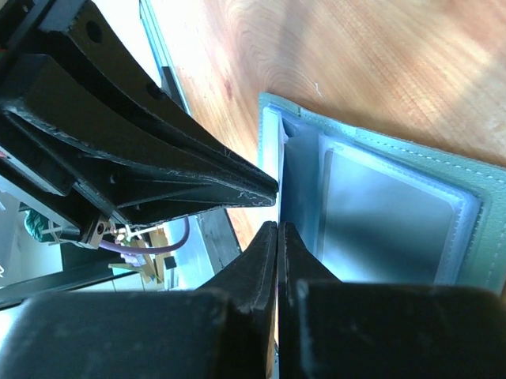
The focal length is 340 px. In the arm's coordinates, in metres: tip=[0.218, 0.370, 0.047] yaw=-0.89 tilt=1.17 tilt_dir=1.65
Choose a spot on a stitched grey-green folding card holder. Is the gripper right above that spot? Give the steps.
Stitched grey-green folding card holder: at (472, 181)
Going straight down, the gripper lands at: (318, 216)
Gap right in the picture ≈ 0.070 m
Gap up in the picture ≈ 0.036 m
Picture right, in the arm's axes = (cos(yaw), sin(yaw)) = (cos(-0.89), sin(-0.89)) = (0.629, -0.777)
Picture up, in the arm's axes = (-sin(yaw), cos(yaw)) = (0.777, 0.629)
Move = gap right × picture right + gap up × picture up = 0.070 × (0.629, -0.777) + 0.036 × (0.777, 0.629) = (0.072, -0.032) m
New position = tip + move = (0.218, 0.370) + (0.072, -0.032) = (0.290, 0.338) m
Length of the move = √(0.072² + (-0.032)²) = 0.079 m
Lined up (within 0.02 m)? 0.079 ≥ 0.02, so no
